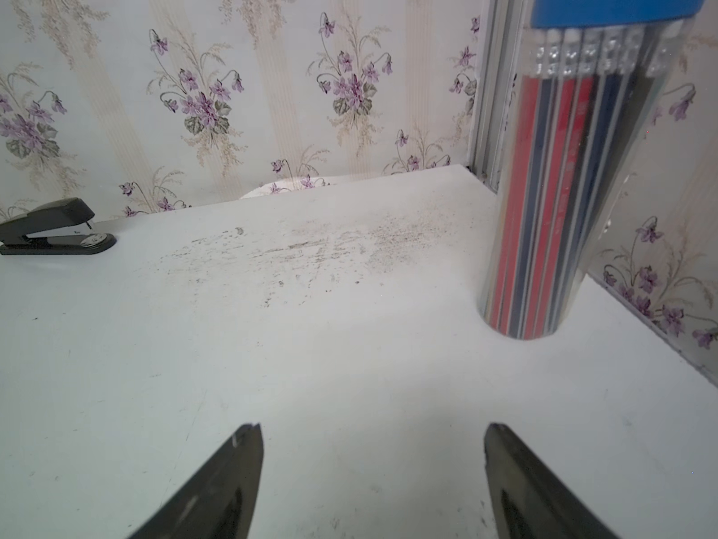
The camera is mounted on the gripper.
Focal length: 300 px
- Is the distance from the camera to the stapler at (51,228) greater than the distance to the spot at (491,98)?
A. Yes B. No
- B. No
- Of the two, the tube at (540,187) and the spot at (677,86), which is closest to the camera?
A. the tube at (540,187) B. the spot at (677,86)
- A. the tube at (540,187)
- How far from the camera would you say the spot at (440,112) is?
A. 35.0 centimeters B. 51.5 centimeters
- B. 51.5 centimeters
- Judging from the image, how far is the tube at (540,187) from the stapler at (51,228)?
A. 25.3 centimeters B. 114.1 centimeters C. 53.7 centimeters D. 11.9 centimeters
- C. 53.7 centimeters
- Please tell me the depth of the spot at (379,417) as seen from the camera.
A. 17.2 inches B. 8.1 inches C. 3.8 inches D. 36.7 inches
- B. 8.1 inches
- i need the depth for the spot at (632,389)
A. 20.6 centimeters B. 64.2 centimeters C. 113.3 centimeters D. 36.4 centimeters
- A. 20.6 centimeters
